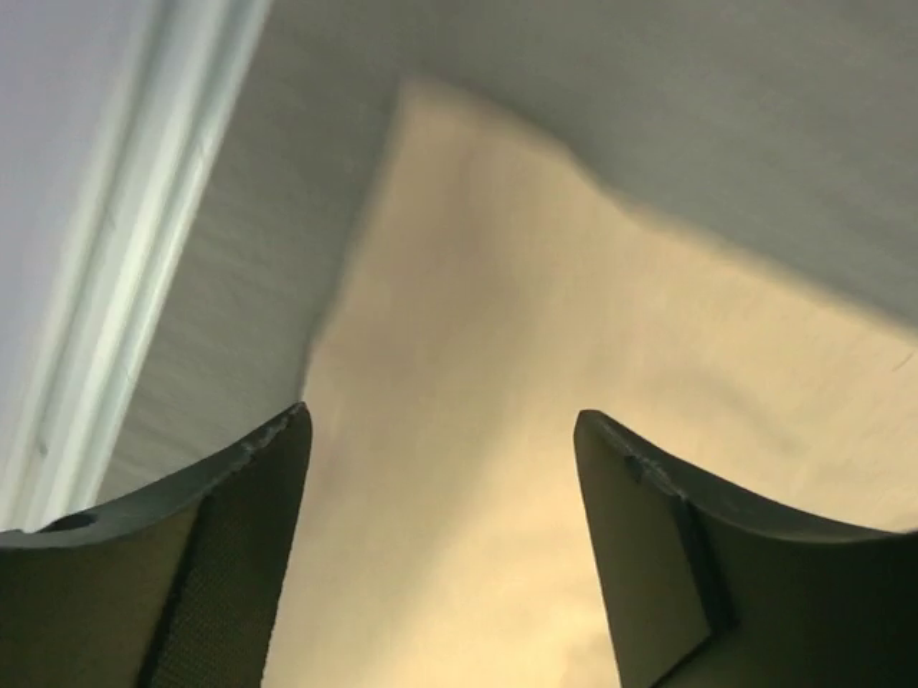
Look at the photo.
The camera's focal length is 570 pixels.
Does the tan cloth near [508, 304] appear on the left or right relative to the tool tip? right
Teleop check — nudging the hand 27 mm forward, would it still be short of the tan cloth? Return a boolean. true
